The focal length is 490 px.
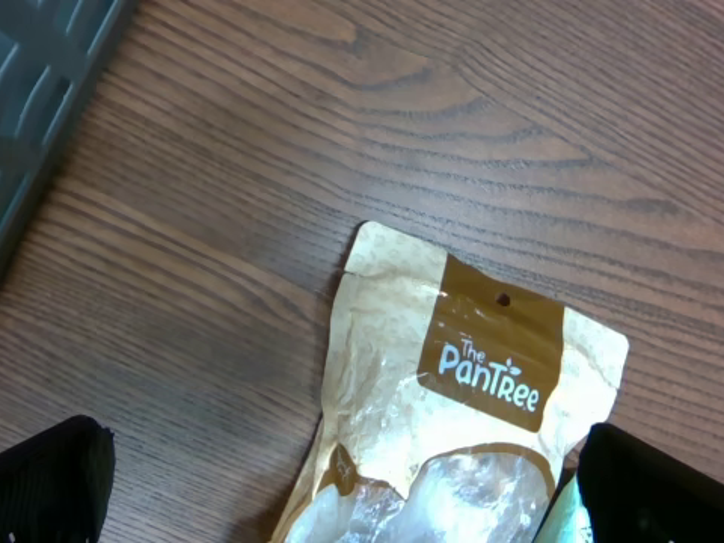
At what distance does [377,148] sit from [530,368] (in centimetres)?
12.4

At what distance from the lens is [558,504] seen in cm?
23.9

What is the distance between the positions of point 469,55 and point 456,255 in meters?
0.096

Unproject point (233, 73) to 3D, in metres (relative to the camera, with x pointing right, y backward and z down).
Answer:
(-0.059, -0.222, -0.091)

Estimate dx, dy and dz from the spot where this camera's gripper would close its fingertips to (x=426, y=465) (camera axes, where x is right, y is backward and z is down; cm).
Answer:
(3.3, -12.1, 5.1)

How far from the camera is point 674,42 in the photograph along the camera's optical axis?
251mm

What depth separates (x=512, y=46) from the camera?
0.786ft

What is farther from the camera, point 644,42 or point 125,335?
point 644,42

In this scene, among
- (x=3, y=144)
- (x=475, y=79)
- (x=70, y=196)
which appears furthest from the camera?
(x=475, y=79)

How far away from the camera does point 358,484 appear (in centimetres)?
20.9

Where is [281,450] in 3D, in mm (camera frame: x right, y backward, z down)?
(-40, -240, 88)

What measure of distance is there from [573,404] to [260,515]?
0.534 ft

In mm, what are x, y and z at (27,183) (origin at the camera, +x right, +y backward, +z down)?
(-135, -191, -36)

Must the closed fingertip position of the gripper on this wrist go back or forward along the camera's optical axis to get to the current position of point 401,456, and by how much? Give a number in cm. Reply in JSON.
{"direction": "forward", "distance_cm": 11.7}

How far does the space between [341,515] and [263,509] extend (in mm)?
52

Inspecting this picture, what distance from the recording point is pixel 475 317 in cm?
22.6

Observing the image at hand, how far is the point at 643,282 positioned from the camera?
260 mm

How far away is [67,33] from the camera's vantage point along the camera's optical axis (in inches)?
6.18

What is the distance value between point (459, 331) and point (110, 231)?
0.542ft

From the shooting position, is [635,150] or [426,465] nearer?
[426,465]

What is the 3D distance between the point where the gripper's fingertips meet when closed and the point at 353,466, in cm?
12.4

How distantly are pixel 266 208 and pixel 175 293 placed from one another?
0.191 feet

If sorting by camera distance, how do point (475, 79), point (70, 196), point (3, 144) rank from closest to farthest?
point (3, 144)
point (70, 196)
point (475, 79)

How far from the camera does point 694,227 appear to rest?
261 mm

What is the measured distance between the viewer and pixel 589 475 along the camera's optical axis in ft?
0.311

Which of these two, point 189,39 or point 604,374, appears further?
point 604,374

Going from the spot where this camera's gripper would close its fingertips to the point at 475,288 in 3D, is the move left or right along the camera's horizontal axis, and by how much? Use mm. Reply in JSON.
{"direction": "right", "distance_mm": 59}
